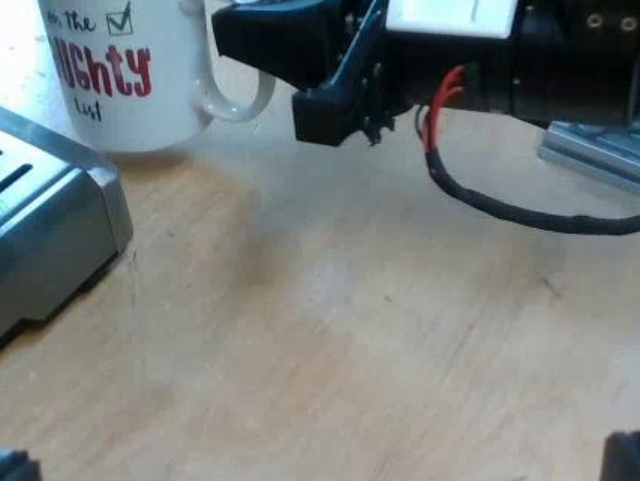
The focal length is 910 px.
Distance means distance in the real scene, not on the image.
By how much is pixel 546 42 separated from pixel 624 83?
33 mm

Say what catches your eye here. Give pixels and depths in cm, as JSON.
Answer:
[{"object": "white mug", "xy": [114, 45], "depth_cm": 43.7}]

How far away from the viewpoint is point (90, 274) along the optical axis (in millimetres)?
434

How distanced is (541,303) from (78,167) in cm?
24.6

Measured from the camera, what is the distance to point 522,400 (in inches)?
16.79

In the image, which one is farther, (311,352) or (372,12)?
(311,352)

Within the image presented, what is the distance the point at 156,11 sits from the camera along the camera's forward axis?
1.419 feet

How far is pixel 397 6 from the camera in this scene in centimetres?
37.3

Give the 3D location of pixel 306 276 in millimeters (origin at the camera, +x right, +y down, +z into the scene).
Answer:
(-7, 18, 465)

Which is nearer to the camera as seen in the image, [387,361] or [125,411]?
[125,411]

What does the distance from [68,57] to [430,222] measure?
213 mm

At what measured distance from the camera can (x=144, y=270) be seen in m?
0.446

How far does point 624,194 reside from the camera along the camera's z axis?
575 millimetres

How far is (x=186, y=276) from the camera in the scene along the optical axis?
44.9cm

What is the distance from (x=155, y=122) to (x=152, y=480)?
7.75 inches

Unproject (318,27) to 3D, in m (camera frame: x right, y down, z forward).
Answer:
(-0.001, -0.088, 0.387)

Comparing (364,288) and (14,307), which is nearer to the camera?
(14,307)

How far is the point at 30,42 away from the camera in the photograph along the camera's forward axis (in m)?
0.578
